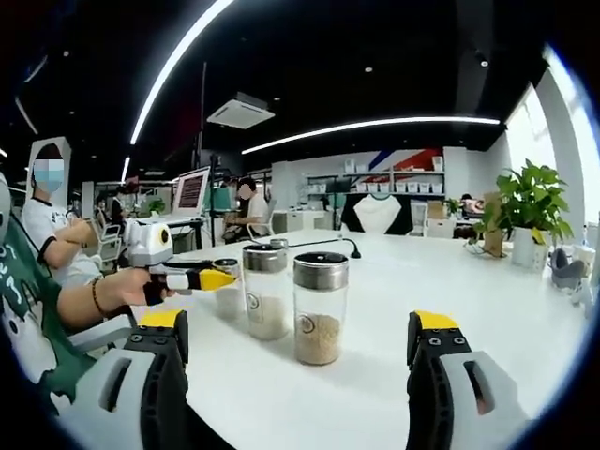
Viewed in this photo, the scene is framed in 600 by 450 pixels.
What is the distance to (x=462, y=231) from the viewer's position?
233.7 centimetres

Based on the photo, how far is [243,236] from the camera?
233.5 cm

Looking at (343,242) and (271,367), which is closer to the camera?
(271,367)

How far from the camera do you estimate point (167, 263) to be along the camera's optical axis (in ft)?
0.870

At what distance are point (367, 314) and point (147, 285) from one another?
34.9cm

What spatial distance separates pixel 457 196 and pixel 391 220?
4.110 meters

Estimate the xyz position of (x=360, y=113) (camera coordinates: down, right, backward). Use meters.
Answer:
(-2.243, 1.273, -3.403)

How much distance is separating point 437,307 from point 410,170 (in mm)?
4954

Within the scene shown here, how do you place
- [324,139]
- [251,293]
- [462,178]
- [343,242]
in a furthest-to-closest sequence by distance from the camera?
[324,139] → [462,178] → [343,242] → [251,293]

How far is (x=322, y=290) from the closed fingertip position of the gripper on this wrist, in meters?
0.040

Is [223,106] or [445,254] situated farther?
[223,106]

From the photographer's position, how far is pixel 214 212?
6.454 ft

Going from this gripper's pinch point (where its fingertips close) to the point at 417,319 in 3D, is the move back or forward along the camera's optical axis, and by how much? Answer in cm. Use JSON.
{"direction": "back", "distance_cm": 3.9}

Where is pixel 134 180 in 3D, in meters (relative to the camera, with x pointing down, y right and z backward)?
(-0.855, -3.093, -2.773)

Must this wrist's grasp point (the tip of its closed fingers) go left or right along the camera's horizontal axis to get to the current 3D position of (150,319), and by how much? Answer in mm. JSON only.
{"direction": "left", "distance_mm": 96}

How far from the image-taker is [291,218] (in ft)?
12.097

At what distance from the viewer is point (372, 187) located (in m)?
4.897

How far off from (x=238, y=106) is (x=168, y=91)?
1.177 meters

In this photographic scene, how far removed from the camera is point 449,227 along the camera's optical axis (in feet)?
7.297

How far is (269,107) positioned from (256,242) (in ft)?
9.855

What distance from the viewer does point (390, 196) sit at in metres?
1.171

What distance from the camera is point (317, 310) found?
0.169 m

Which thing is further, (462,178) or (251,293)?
(462,178)

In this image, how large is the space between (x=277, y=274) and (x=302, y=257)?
0.158 ft

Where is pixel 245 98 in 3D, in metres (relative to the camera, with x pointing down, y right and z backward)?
(-1.922, -0.789, -2.505)

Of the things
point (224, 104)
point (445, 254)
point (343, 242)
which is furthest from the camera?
point (224, 104)

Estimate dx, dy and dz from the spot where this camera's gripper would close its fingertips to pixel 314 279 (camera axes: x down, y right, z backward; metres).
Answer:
(-0.009, 0.004, -0.038)
